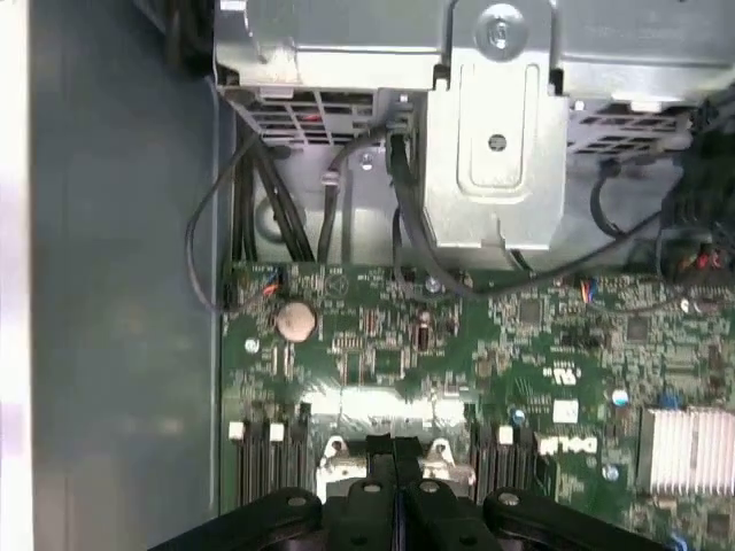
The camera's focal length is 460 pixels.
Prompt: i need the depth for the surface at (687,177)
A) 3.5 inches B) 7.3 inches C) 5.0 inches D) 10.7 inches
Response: B

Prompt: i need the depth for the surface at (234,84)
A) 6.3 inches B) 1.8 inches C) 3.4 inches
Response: A

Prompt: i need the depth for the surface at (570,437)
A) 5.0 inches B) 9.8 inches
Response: B

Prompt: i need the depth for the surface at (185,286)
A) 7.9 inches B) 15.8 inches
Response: A

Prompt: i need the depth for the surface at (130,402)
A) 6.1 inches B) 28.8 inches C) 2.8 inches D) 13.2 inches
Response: A

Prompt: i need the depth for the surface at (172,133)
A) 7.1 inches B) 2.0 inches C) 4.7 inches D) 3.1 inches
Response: A

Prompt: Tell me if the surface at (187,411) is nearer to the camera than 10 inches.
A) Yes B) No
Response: A

